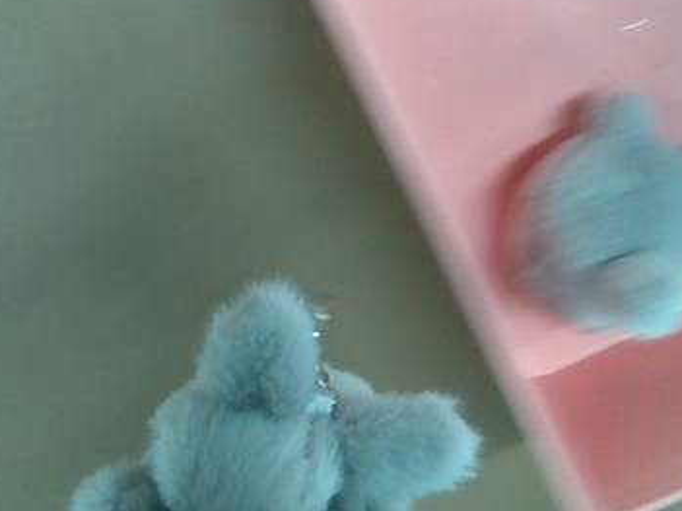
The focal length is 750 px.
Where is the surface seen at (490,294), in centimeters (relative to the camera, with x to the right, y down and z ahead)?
(7.5, 2.0, 38.4)

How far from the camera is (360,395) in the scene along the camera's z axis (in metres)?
0.16

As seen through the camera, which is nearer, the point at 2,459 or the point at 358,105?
the point at 358,105

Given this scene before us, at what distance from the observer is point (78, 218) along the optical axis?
34.8cm

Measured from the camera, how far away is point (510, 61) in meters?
0.34

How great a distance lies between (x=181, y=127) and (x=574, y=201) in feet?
0.60

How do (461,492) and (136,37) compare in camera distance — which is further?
(461,492)

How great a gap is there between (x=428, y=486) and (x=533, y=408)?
0.26m

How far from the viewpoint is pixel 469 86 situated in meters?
0.34

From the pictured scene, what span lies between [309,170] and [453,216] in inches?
2.90

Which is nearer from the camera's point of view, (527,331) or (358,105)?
(358,105)

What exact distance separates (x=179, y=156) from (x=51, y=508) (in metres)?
0.22

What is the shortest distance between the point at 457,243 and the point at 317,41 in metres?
0.12

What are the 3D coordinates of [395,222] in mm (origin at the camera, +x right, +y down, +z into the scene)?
(26, -16, 362)

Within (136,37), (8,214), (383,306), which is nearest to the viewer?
(136,37)

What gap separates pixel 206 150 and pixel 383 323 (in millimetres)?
124

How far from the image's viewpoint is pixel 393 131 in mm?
344

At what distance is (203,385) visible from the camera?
0.14 metres

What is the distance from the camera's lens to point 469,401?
1.330ft

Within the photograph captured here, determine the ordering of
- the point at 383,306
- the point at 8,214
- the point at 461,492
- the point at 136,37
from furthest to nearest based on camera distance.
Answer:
the point at 461,492, the point at 383,306, the point at 8,214, the point at 136,37

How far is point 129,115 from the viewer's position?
1.086 feet

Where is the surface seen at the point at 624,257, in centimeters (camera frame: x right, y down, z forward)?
(13.2, 0.1, 35.8)

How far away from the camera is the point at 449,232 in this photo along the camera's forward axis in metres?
0.37
